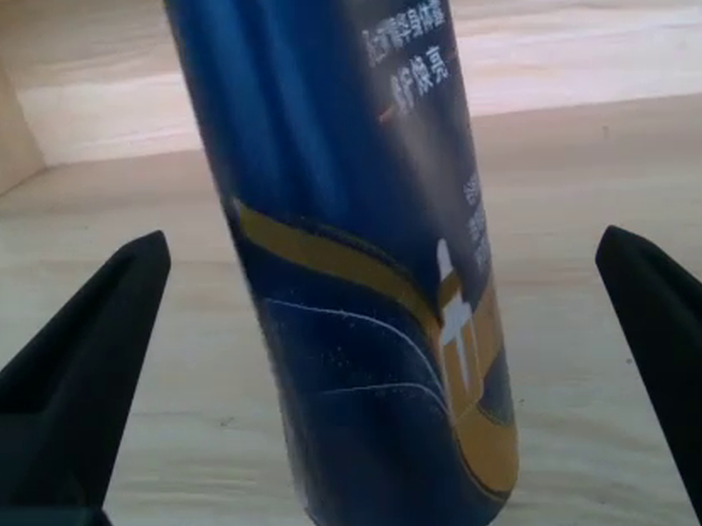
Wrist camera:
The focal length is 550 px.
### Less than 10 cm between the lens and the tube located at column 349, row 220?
yes

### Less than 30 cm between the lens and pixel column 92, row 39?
no

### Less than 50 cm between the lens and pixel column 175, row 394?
yes

